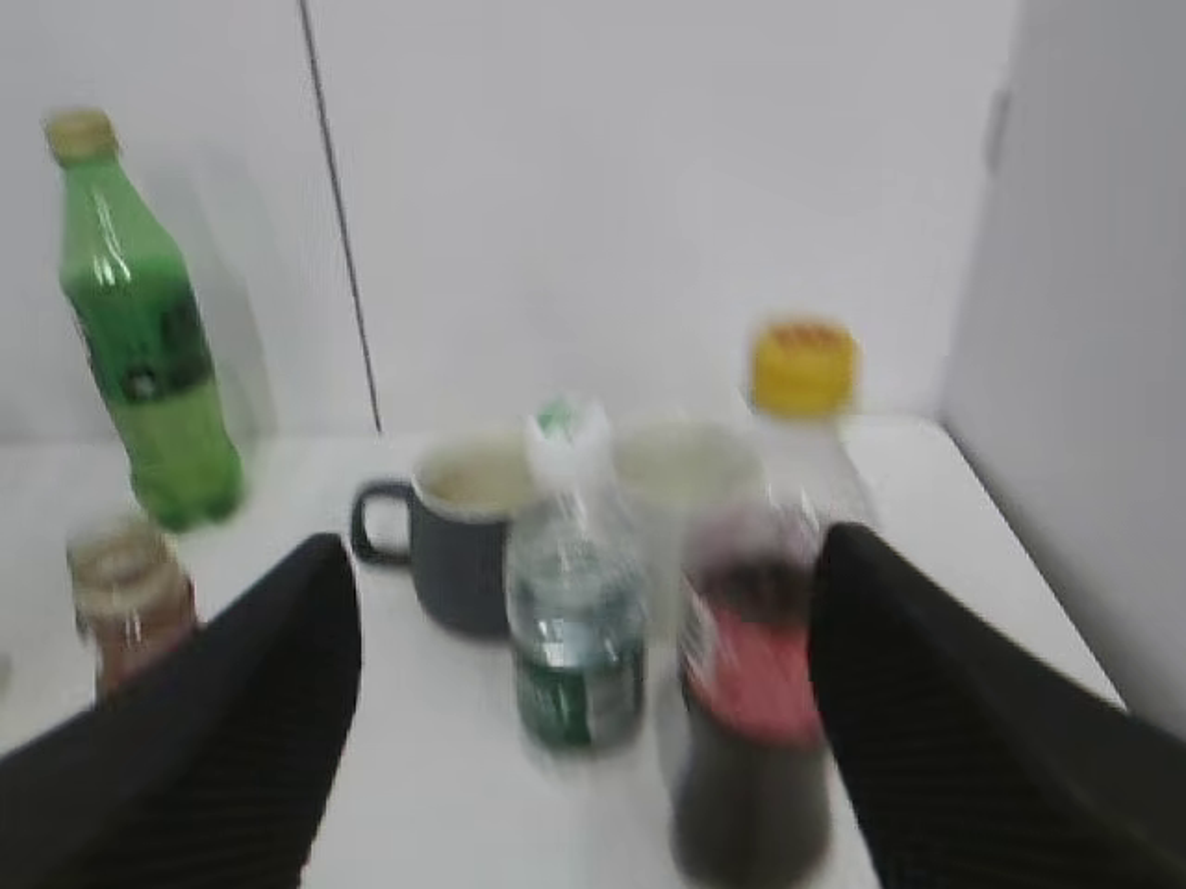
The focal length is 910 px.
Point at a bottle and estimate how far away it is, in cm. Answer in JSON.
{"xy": [125, 278], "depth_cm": 48.6}
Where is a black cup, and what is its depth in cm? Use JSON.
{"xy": [458, 563], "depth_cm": 44.2}
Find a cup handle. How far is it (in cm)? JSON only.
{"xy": [367, 554], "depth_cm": 51.8}
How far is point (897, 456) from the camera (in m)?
0.629
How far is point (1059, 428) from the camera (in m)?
0.534
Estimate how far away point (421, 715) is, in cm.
41.3
